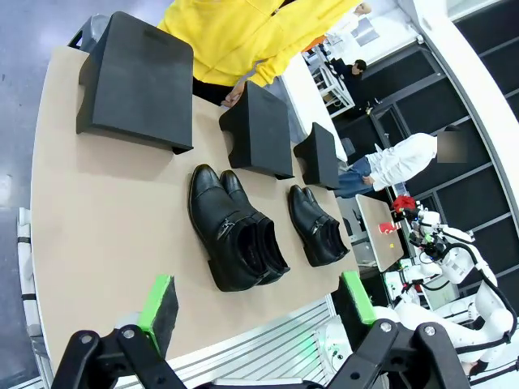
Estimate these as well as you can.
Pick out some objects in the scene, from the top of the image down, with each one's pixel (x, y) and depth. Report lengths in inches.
black leather shoe: [313, 227], 34.3 in
black leather shoe: [229, 236], 20.6 in
black leather shoe: [339, 247], 35.0 in
black leather shoe: [276, 265], 22.6 in

